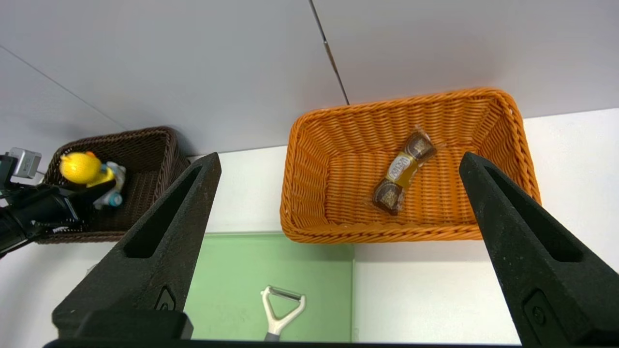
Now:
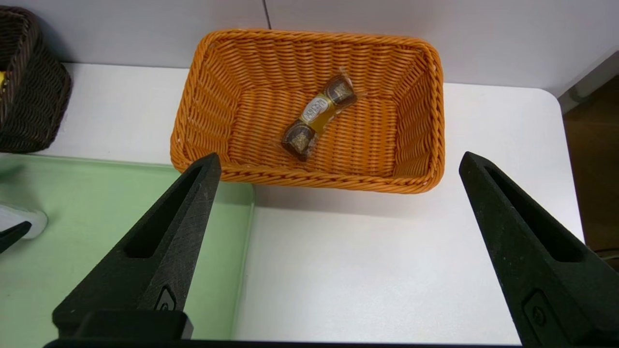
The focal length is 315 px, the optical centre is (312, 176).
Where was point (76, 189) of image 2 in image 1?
[206, 259]
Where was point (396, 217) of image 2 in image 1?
hidden
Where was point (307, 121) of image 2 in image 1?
[393, 179]
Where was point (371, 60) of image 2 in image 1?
[445, 114]
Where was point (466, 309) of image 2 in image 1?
out of view
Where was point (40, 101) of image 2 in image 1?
hidden
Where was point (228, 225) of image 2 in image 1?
[334, 281]
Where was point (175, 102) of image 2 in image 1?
[274, 176]
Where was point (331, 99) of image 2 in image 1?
[412, 156]
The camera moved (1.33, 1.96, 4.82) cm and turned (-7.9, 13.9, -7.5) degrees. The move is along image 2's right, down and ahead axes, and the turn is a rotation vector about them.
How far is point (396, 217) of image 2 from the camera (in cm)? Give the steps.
In image 1: hidden, so can't triangulate
Estimated depth ≈ 39.6 cm
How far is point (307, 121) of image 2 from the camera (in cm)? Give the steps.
In image 1: (393, 179)
Lens distortion: small
Corrected for the turn = (393, 179) rotated by (7.9, -13.9, 7.5) degrees = (317, 141)
Shift in y = 141 − 121 = 20 px
Pixels from centre = 141 − 176 = -35 px
Depth = (focal length × move down − pixels from centre × move ahead) / shift = (315 × 1.96 − (-35) × 4.82) / 20 = (617.4 − (-168.7)) / 20 = 786.1 / 20 = 39.3 cm
